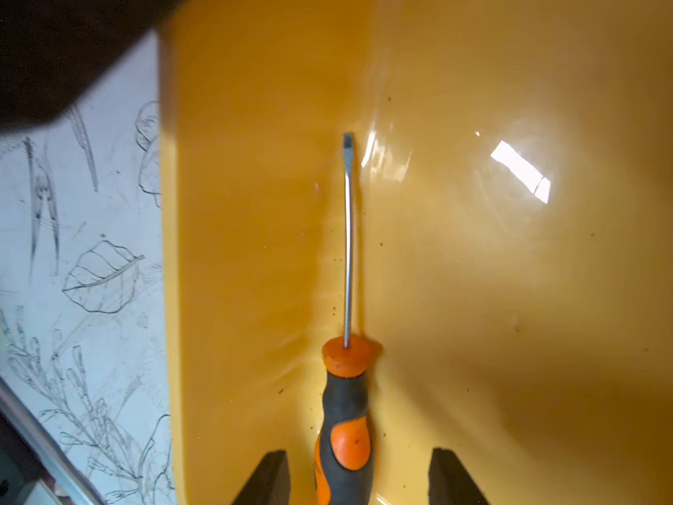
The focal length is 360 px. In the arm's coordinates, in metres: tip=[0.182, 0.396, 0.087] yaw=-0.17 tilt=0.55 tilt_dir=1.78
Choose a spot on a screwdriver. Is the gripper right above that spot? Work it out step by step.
Screwdriver: pixel (343, 455)
Where the gripper would land: (389, 407)
Error right in the picture ≈ -0.017 m
Error up in the picture ≈ -0.016 m
Picture right, in the arm's axes = (cos(yaw), sin(yaw)) = (cos(-0.17), sin(-0.17)) = (0.986, -0.169)
Picture up, in the arm's axes = (-sin(yaw), cos(yaw)) = (0.169, 0.986)
Move = error right · picture right + error up · picture up = -0.017 · (0.986, -0.169) + (-0.016) · (0.169, 0.986) = (-0.019, -0.013) m
New position = tip + move = (0.182, 0.396) + (-0.019, -0.013) = (0.163, 0.383) m
Distance to move = √((-0.019)² + (-0.013)²) = 0.023 m
Lined up (within 0.02 m)? 0.023 ≥ 0.02, so no
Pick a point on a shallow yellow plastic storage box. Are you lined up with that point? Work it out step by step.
Shallow yellow plastic storage box: pixel (619, 311)
Where the gripper would land: (389, 407)
Error right in the picture ≈ 0.072 m
Error up in the picture ≈ 0.040 m
Picture right, in the arm's axes = (cos(yaw), sin(yaw)) = (cos(-0.17), sin(-0.17)) = (0.986, -0.169)
Picture up, in the arm's axes = (-sin(yaw), cos(yaw)) = (0.169, 0.986)
Move = error right · picture right + error up · picture up = 0.072 · (0.986, -0.169) + 0.040 · (0.169, 0.986) = (0.078, 0.027) m
New position = tip + move = (0.182, 0.396) + (0.078, 0.027) = (0.260, 0.423) m
Distance to move = √(0.078² + 0.027²) = 0.083 m
Lined up (within 0.02 m)? 0.083 ≥ 0.02, so no
